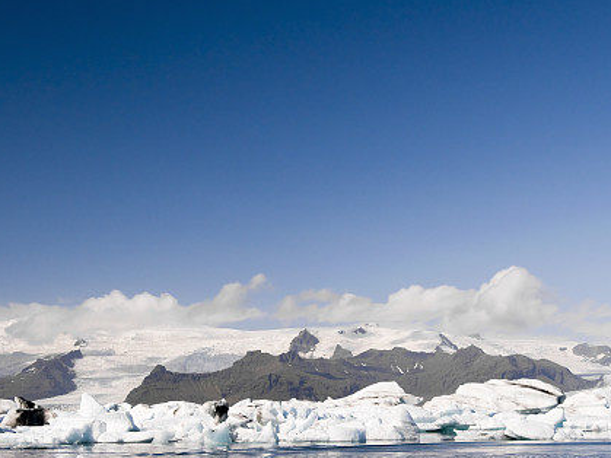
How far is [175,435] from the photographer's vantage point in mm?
75618

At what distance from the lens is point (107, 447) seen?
66331mm

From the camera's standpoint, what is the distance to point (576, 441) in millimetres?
70007

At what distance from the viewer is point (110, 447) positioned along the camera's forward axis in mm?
66123

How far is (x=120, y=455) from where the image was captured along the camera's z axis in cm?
4743

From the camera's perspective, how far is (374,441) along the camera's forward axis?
75.9m

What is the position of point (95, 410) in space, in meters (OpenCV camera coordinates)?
(-20.20, 17.69, 76.12)

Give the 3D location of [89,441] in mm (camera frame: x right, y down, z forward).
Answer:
(-20120, 19994, 73535)

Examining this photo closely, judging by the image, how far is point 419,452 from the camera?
158 feet

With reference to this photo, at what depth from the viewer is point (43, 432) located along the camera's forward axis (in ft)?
251

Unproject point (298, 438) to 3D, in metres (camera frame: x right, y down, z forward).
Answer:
(-0.71, 20.94, 76.68)

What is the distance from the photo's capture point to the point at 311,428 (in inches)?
3054
